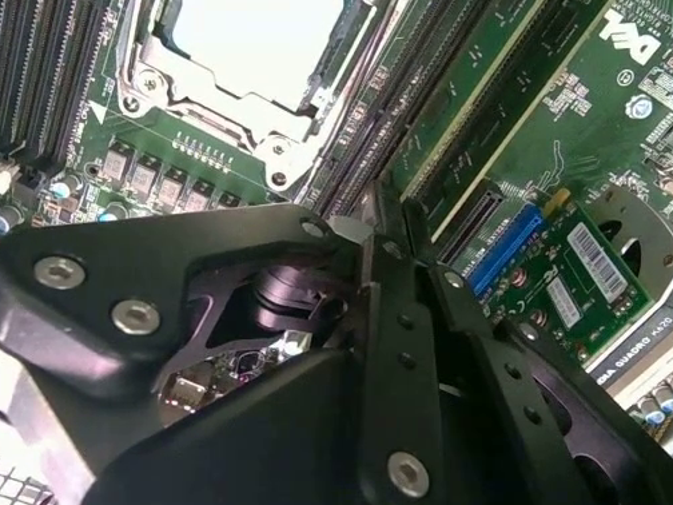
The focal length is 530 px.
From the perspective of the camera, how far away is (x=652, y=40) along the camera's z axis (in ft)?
0.520

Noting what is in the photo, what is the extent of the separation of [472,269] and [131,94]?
0.457ft

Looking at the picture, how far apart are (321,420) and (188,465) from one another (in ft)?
0.067

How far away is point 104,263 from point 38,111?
0.432 feet

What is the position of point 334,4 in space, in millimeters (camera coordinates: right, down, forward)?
(-1, -73, 155)

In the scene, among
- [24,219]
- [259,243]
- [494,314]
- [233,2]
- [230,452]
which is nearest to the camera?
[230,452]

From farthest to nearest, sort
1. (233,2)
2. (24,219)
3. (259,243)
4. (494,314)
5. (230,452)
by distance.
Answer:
(24,219), (494,314), (233,2), (259,243), (230,452)

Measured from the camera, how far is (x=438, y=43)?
16.2 centimetres

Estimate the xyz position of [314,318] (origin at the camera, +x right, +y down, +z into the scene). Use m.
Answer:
(-0.005, 0.015, 0.117)

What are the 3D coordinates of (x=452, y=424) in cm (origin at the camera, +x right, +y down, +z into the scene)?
(1.9, 2.9, 8.8)

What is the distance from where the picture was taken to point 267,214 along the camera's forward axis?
0.114 m

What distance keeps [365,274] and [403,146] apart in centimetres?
7.8

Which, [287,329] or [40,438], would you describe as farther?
[287,329]

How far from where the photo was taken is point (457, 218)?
193 mm

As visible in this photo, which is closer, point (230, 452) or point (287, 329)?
point (230, 452)

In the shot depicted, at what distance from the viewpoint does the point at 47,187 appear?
195 millimetres

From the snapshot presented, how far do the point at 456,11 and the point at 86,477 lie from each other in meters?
0.152

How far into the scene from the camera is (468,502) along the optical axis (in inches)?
2.86

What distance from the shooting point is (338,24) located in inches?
6.21

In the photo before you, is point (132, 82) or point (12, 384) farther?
point (132, 82)

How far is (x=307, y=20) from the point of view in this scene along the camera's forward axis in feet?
0.514

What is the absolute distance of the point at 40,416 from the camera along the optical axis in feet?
0.227

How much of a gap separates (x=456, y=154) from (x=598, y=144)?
0.050 m
